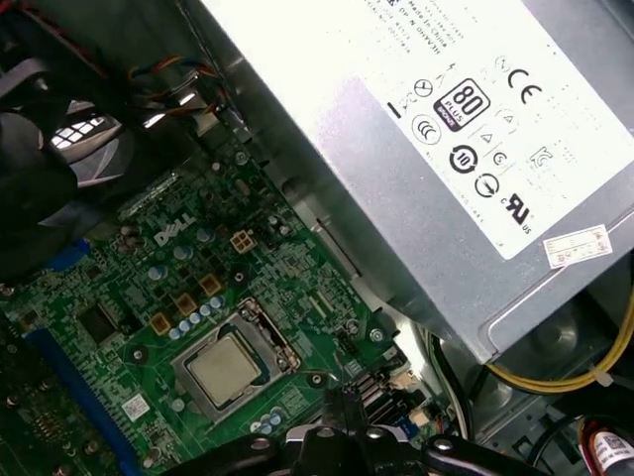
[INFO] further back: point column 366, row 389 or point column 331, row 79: Point column 366, row 389.
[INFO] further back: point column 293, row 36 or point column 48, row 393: Point column 48, row 393.
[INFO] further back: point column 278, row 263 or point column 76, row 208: Point column 278, row 263.
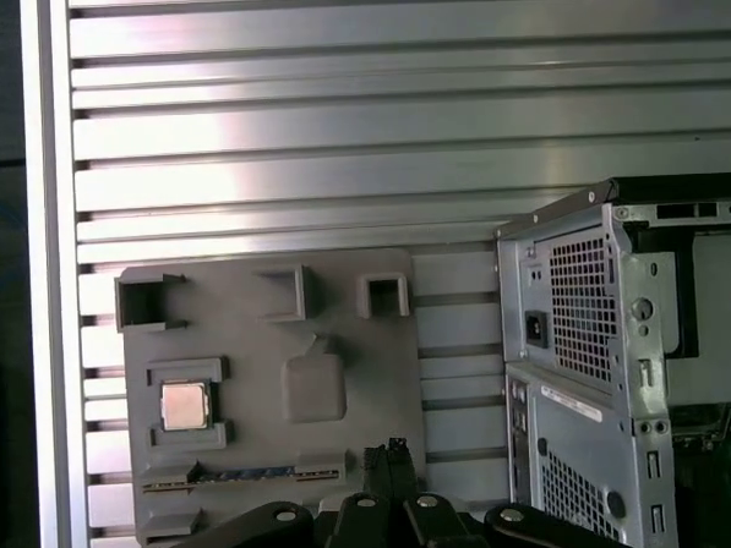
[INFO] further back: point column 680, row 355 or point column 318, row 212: Point column 318, row 212.
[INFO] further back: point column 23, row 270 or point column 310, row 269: Point column 23, row 270.
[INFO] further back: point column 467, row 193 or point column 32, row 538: Point column 32, row 538.
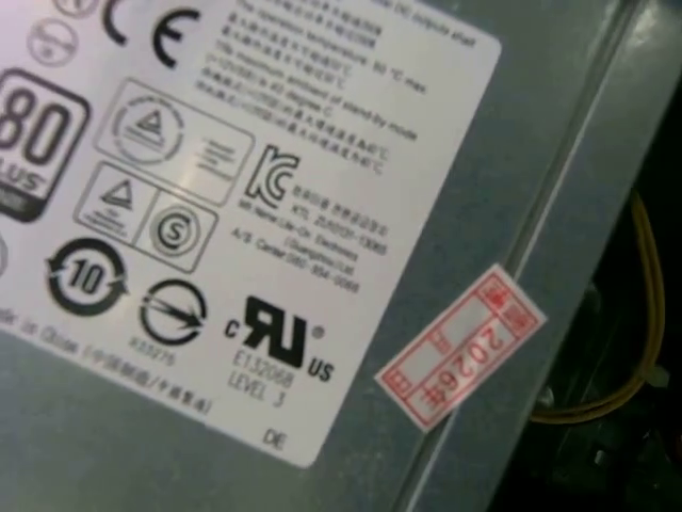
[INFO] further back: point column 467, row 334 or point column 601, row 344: Point column 601, row 344.
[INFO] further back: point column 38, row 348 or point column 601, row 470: Point column 601, row 470.
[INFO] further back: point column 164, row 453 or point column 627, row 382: Point column 627, row 382.
